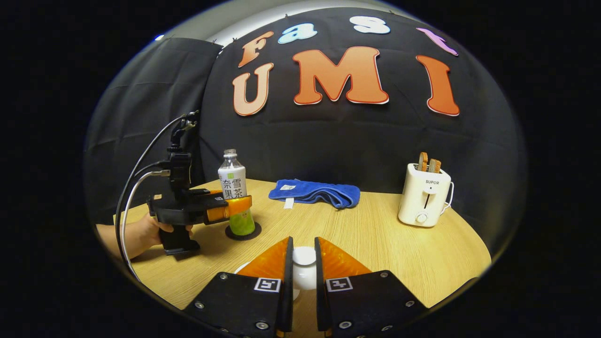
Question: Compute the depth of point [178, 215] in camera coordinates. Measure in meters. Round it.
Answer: 0.15 m.

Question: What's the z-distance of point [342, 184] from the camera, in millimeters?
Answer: 577 mm.

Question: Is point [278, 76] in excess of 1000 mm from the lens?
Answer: Nope.

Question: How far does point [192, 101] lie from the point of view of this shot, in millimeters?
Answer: 730 mm.

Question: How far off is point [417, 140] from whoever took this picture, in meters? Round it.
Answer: 0.39 m.

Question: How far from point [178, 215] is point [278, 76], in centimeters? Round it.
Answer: 68 cm.

